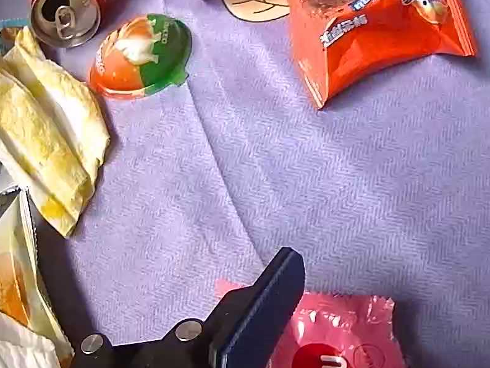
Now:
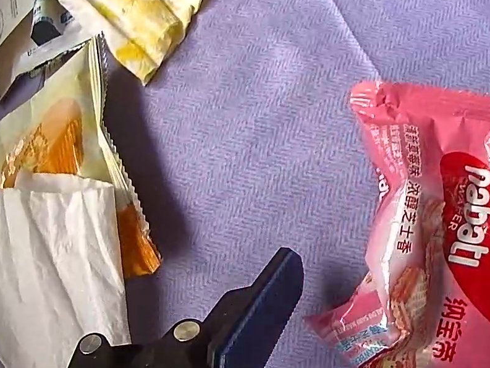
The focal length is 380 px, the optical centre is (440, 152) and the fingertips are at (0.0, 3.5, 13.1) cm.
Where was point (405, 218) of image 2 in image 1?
out of view
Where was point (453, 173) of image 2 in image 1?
[305, 367]
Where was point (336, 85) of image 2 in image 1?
[217, 257]
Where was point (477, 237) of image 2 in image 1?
out of view
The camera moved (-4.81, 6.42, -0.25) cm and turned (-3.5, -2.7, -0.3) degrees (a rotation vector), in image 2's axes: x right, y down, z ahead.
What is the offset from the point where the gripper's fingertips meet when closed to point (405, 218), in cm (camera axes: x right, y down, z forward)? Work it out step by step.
In image 1: out of view, so can't triangulate
Depth by eye ~ 10.9 cm
Right of the camera = (x - centre x) * depth / focal length = (405 - 440) * 10.9 / 380 = -1.0 cm
Down from the camera = (y - centre y) * depth / focal length = (218 - 152) * 10.9 / 380 = 1.9 cm
From the fingertips = (right, down, depth) - fingertips = (-1.0, 1.9, 10.9) - (0.0, 3.5, 13.1) = (-1.0, -1.6, -2.2) cm
Between the fingers? no
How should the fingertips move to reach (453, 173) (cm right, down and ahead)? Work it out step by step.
In image 1: (305, 367)
Lens distortion: too large to triangulate
Depth by eye ~ 12.9 cm
Right of the camera = (x - centre x) * depth / focal length = (453 - 440) * 12.9 / 380 = 0.4 cm
Down from the camera = (y - centre y) * depth / focal length = (173 - 152) * 12.9 / 380 = 0.7 cm
From the fingertips = (right, down, depth) - fingertips = (0.4, 0.7, 12.9) - (0.0, 3.5, 13.1) = (0.4, -2.8, -0.2) cm
Between the fingers? no
